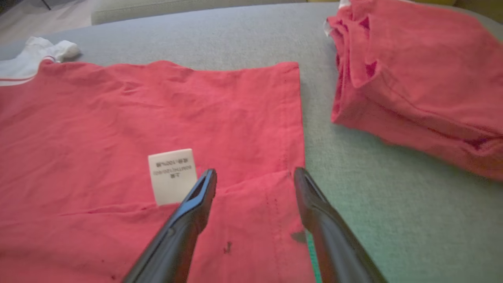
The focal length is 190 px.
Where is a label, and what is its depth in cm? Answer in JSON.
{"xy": [173, 176], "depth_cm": 11.6}
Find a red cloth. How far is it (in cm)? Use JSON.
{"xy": [419, 92], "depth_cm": 11.8}
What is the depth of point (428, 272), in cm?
10.9
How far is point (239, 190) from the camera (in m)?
0.116
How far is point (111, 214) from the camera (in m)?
0.119
